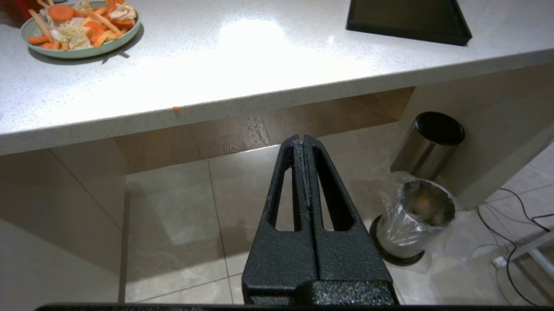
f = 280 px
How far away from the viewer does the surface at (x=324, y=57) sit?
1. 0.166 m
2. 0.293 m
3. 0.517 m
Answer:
3
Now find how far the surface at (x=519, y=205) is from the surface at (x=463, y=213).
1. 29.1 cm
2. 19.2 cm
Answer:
1
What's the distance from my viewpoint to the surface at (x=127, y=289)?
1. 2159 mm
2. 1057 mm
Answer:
2
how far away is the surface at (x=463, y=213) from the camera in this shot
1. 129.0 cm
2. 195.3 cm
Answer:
1
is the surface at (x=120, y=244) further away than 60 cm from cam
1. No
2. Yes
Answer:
2
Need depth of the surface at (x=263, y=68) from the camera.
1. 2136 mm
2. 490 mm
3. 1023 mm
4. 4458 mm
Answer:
2
